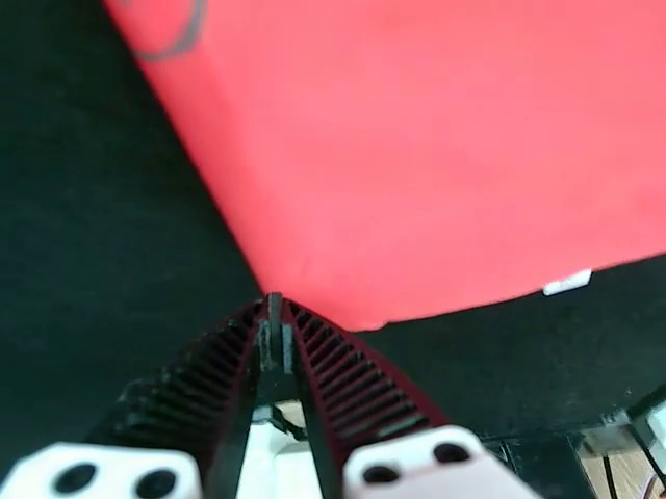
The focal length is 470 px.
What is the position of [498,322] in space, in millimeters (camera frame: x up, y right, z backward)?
(-37, 79, -224)

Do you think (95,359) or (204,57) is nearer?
(204,57)

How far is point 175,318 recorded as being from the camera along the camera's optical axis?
17.9cm

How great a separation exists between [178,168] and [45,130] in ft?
0.133

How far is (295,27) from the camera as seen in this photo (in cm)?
12.3

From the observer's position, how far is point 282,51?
0.125m

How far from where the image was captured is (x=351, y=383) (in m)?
0.097

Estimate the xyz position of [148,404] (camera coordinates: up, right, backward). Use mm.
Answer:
(-29, -34, -87)

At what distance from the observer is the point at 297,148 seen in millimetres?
139

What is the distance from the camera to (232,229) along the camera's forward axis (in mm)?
157

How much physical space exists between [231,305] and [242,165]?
60mm

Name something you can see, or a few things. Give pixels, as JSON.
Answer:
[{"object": "red shirt", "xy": [416, 156]}]

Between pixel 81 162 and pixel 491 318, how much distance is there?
181mm

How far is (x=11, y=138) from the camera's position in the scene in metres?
0.145

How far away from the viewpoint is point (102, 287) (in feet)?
0.561

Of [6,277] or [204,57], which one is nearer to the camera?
[204,57]

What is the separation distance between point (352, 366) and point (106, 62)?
0.357 ft
